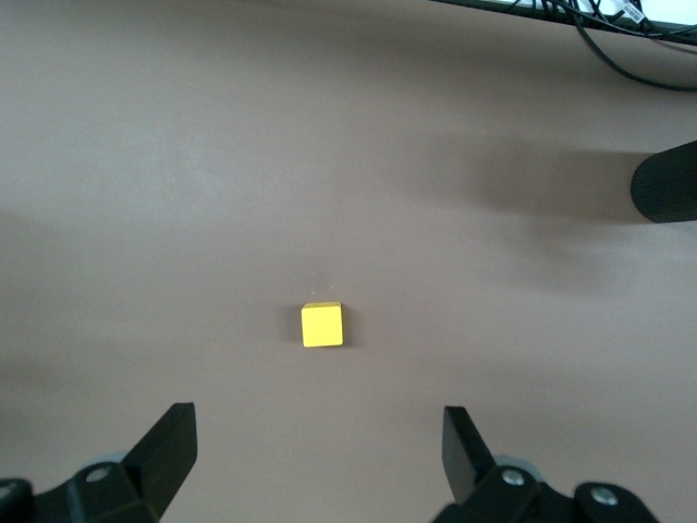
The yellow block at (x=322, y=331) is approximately 49 mm in width.
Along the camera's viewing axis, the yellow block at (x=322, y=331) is 526 mm out.
